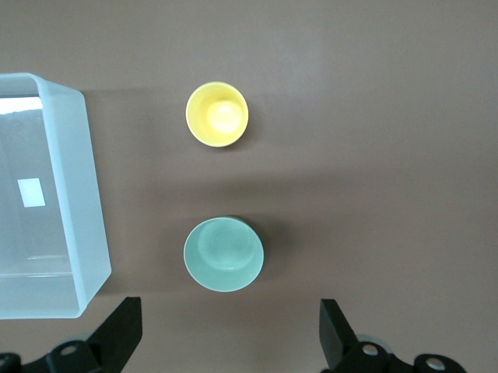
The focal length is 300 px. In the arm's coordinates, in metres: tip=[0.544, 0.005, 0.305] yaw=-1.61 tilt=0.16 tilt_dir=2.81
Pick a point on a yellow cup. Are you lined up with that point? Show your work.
Yellow cup: pixel (216, 110)
Where the gripper would land: (254, 180)
Offset right in the image ≈ -0.052 m
Offset up in the image ≈ 0.107 m
Image right, in the arm's axes = (cos(yaw), sin(yaw)) = (cos(-1.61), sin(-1.61)) = (-0.039, -0.999)
Image up, in the arm's axes = (-sin(yaw), cos(yaw)) = (0.999, -0.039)
Move = offset right * image right + offset up * image up = -0.052 * (-0.039, -0.999) + 0.107 * (0.999, -0.039) = (0.109, 0.048) m
New position = tip + move = (0.544, 0.005) + (0.109, 0.048) = (0.653, 0.053) m
Distance to move = sqrt(0.109^2 + 0.048^2) = 0.119 m
Lined up (within 0.02 m)? 0.119 >= 0.02, so no
